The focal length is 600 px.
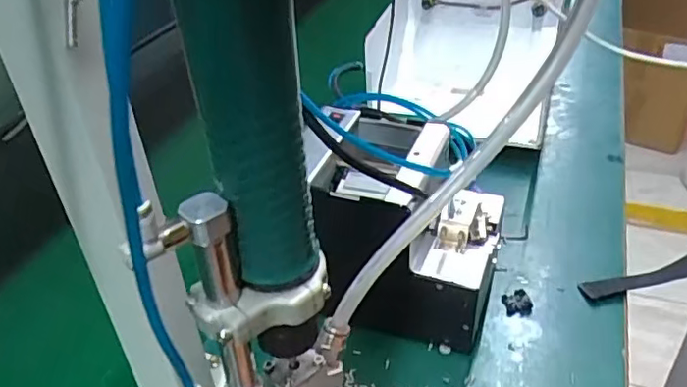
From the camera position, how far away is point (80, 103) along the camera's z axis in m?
0.29

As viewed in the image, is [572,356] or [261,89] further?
[572,356]

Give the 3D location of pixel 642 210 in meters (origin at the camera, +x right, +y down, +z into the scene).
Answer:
(0.818, 0.047, 1.635)

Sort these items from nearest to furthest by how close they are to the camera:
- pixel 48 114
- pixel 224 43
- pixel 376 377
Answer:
pixel 224 43, pixel 48 114, pixel 376 377

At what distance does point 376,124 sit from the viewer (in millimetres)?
548

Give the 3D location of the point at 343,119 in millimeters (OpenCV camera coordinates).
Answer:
(0, -68, 548)

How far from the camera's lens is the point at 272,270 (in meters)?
0.23

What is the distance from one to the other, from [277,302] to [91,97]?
15.0cm

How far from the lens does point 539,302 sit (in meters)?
0.55

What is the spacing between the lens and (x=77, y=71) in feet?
0.94

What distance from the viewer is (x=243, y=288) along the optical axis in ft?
0.76

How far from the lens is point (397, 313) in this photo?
0.48m

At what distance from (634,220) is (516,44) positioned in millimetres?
1011

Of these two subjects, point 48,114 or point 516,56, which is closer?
point 48,114

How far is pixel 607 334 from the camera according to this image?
1.692ft

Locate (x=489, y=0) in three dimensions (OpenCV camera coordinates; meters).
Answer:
(0.195, -0.258, 0.798)

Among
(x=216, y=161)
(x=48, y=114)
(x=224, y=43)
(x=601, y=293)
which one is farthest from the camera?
(x=601, y=293)

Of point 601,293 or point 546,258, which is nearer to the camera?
point 601,293

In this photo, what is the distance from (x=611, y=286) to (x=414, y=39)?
0.43m

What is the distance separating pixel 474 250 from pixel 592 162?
0.32 metres

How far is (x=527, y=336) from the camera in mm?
518

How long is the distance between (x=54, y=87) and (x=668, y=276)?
52.8 cm

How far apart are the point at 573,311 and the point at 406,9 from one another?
0.46 metres
